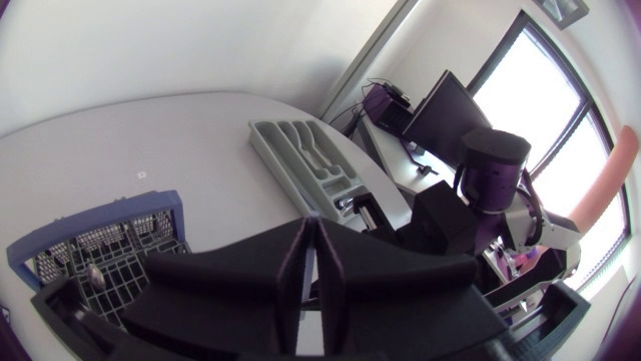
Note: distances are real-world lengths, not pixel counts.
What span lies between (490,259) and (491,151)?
4.836 feet

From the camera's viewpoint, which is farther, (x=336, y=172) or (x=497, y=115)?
(x=497, y=115)

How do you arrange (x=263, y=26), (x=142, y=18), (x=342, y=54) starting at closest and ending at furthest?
(x=142, y=18)
(x=263, y=26)
(x=342, y=54)

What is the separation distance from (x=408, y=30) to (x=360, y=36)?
77.3 centimetres

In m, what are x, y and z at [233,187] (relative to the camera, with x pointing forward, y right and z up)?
(0.489, -0.173, -0.052)

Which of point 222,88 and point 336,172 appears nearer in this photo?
point 336,172

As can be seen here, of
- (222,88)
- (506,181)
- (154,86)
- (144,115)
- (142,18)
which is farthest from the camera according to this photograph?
(222,88)

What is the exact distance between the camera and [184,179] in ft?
1.405

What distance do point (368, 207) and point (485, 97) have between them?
7.192 feet

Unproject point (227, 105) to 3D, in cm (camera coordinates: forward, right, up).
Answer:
(69.3, -27.2, 18.9)

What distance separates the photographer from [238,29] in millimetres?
597

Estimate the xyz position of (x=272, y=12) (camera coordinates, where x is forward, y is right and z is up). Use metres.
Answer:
(0.626, -0.126, 0.500)

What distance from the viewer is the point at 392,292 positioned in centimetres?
3.8

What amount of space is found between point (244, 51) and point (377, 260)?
2.604ft

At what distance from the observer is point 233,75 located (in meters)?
0.739

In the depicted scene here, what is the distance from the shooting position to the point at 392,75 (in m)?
1.998

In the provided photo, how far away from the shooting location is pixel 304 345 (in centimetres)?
30.9

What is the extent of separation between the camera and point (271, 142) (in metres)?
0.663

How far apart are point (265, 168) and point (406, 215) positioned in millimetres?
559

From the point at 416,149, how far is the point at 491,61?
1.243m

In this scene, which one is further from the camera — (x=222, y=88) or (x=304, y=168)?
(x=222, y=88)

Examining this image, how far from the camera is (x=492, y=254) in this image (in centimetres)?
107.7

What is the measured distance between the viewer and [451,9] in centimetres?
145.6
